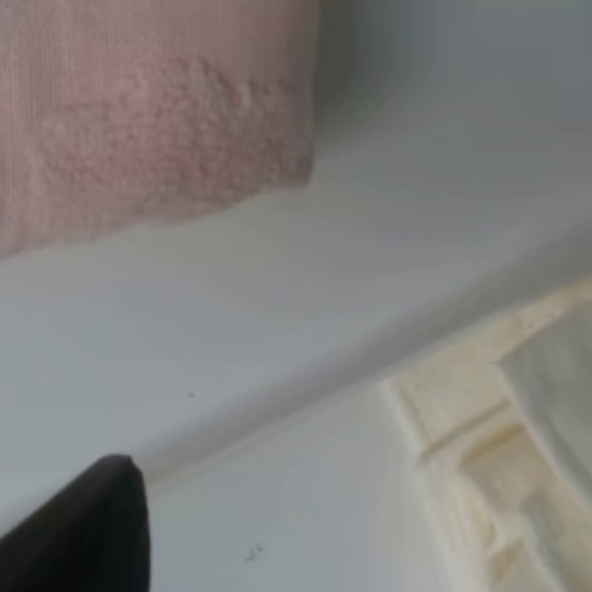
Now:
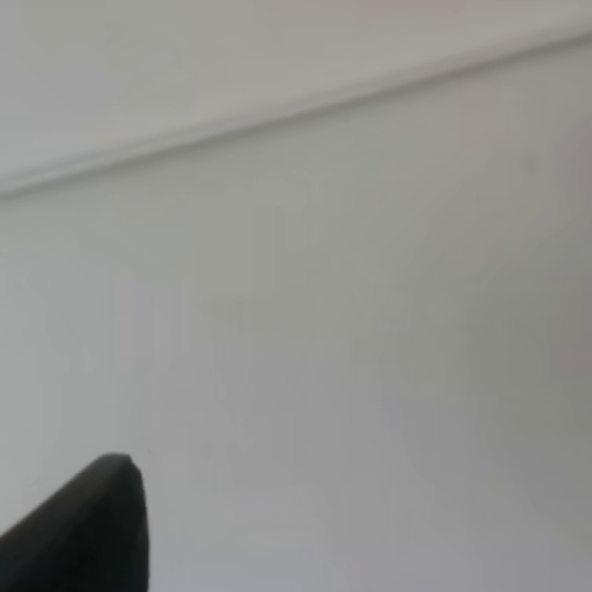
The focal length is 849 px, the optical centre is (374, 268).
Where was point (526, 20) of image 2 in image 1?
[230, 384]
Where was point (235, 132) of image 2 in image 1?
out of view
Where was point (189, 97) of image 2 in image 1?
out of view
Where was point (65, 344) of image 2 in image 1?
out of view
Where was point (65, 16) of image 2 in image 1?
out of view
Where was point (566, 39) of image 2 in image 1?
[286, 397]
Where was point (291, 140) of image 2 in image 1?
out of view
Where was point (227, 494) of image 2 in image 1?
out of view
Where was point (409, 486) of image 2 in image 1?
out of view
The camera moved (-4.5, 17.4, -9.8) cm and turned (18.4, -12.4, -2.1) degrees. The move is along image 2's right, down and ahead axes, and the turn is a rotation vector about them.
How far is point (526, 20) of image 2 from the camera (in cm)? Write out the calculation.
In image 1: (230, 384)
Lens distortion: small
Corrected for the turn = (230, 384) rotated by (-18.4, 12.4, 2.1) degrees = (402, 680)
Shift in y = 680 - 20 = 660 px
Pixels from centre = 680 - 268 = 412 px
Depth = (focal length * move down - pixels from centre * move ahead) / shift = (849 * 17.4 - 412 * (-9.8)) / 660 = (14772.6 - (-4037.6)) / 660 = 18810.2 / 660 = 28.5 cm
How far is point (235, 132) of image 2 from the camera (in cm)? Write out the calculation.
In image 1: out of view, so can't triangulate
Depth ~ 26.0 cm
